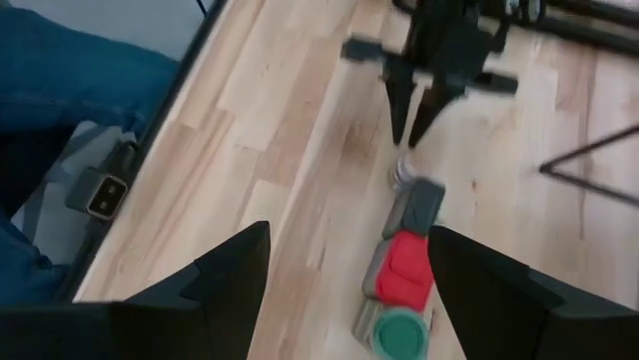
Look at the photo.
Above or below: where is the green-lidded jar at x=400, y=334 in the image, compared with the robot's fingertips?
below

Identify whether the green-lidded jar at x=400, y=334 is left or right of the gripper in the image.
right

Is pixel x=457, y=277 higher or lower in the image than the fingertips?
lower

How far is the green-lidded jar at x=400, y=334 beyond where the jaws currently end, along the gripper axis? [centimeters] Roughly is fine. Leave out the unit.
10

